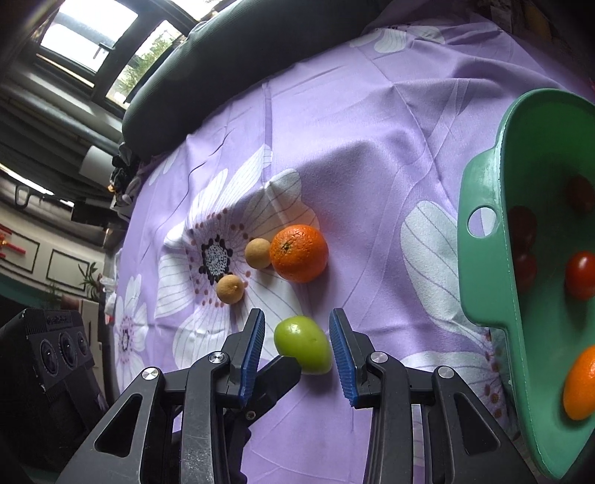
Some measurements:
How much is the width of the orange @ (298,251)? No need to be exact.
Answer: About 4 cm.
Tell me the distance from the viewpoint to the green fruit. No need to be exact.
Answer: About 14 cm.
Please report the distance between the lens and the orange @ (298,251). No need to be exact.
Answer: About 15 cm.
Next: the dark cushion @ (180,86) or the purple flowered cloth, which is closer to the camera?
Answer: The purple flowered cloth.
